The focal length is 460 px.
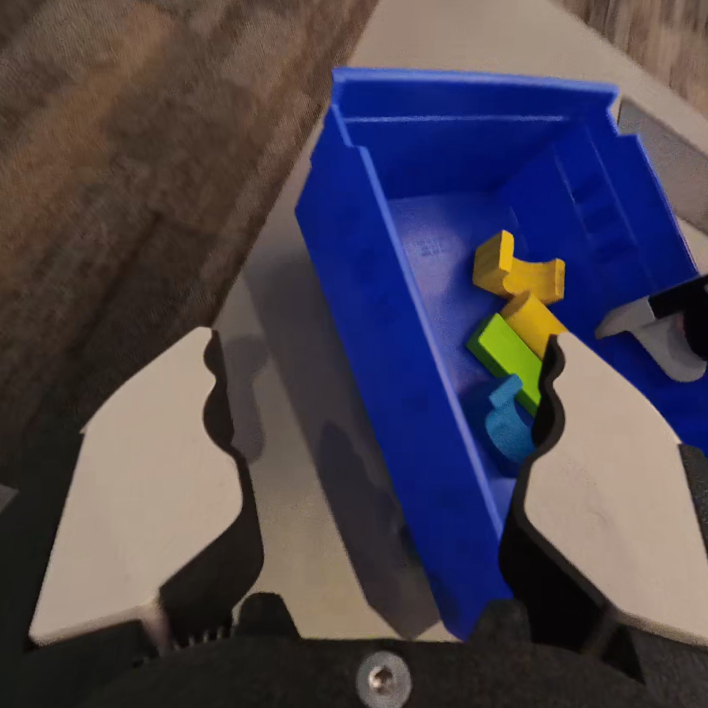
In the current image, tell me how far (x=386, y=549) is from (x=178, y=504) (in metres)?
0.241

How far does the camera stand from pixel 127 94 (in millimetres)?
1114

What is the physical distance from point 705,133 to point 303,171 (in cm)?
51.2

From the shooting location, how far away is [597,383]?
0.099 m

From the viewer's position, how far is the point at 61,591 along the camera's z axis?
0.209 feet

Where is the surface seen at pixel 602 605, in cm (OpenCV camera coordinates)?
(3.3, 3.3, 5.8)

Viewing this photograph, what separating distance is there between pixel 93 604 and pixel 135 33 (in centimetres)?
144.0

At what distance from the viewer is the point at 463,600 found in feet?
0.690

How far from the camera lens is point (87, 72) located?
1.099m

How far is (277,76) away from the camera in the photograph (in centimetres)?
125.4

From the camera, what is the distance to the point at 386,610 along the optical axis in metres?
0.280

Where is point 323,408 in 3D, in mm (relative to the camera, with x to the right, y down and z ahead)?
(-17, 35, 301)

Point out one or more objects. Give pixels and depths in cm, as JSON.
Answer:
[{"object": "yellow arch block", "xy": [518, 273], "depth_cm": 32.3}, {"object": "blue bin", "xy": [374, 281], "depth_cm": 20.9}, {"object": "yellow pillar", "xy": [533, 318], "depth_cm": 30.3}, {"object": "grey table", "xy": [464, 0], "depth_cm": 45.0}, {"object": "blue arch", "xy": [509, 426], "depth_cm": 28.8}, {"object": "green plank", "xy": [503, 351], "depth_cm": 30.1}]

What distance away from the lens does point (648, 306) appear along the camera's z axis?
0.274m
